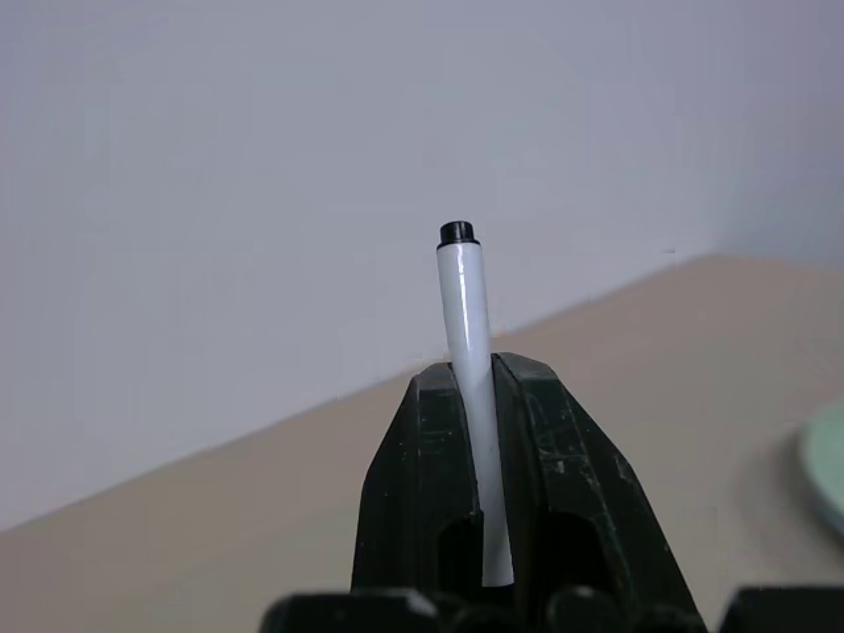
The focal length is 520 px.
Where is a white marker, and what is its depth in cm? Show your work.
Position in the image: (462, 284)
Edge pixels: (456, 221), (491, 586)
Size in the image = √((491 - 456)² + (586 - 221)²) = 367 px
True size ≈ 6.6 cm
Distance = focal length · true size / size in the image = 520 · 6.6 / 367 = 9.4 cm
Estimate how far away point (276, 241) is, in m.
0.534
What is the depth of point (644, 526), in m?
0.060
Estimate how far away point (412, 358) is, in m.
0.632
